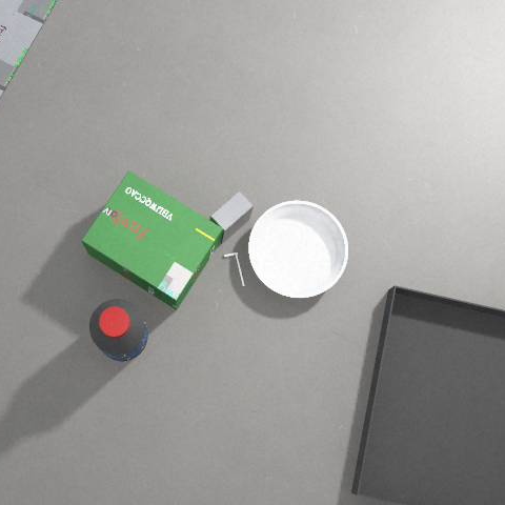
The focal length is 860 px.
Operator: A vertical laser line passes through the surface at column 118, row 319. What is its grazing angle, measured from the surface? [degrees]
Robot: 90
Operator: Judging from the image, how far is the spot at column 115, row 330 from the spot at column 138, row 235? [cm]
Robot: 12.4
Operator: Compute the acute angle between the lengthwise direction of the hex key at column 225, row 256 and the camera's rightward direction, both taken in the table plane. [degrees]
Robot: 76
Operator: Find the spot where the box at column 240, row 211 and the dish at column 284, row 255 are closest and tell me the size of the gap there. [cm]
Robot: 1.0
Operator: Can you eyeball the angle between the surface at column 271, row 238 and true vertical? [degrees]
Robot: 90
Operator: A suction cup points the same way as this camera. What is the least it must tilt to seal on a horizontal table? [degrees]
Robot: 13
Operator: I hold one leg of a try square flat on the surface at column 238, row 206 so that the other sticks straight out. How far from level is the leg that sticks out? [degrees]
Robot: 90
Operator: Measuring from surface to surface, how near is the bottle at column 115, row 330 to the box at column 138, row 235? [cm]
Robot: 2.9
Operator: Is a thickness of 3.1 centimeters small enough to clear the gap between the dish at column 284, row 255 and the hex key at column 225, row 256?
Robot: No.
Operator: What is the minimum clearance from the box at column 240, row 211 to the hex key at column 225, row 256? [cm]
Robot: 1.3
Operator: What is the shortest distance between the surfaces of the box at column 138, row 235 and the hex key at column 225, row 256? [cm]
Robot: 1.1
